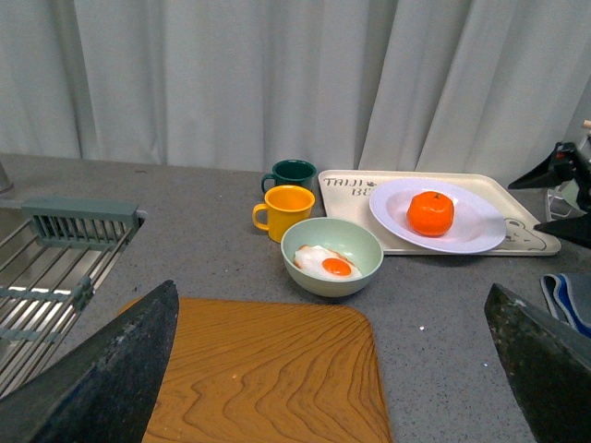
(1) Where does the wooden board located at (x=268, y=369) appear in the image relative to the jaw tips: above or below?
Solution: below
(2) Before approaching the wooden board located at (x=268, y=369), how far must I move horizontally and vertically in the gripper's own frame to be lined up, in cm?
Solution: left 3.7 and down 24.4
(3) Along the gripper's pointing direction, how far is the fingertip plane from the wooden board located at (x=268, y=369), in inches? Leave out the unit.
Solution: 6.7
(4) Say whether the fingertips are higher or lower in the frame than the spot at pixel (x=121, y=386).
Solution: higher
